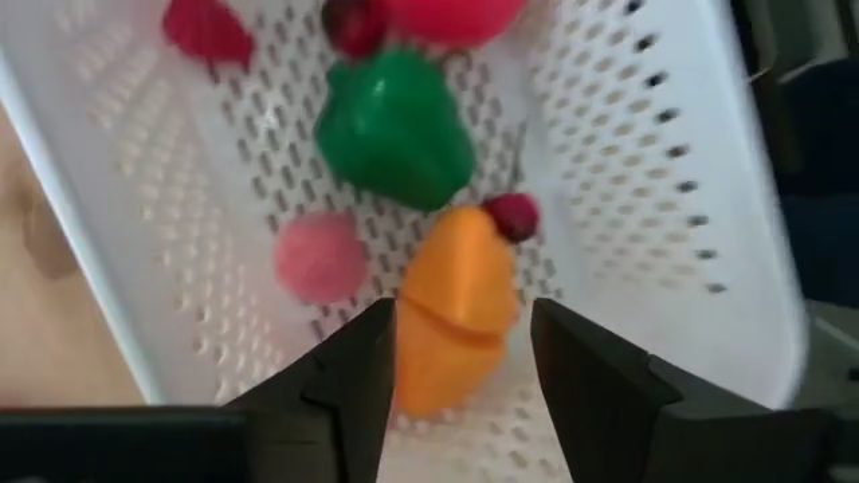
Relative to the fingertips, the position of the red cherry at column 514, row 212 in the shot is higher.
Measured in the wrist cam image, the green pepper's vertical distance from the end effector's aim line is 4.2 centimeters up.
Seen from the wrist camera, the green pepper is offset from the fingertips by 2.2 centimeters to the left.
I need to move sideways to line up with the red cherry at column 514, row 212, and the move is 2.1 centimeters to the right.
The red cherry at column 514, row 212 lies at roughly 16.6 centimeters from the camera.
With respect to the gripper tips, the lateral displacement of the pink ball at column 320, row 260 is 4.8 centimeters to the left.
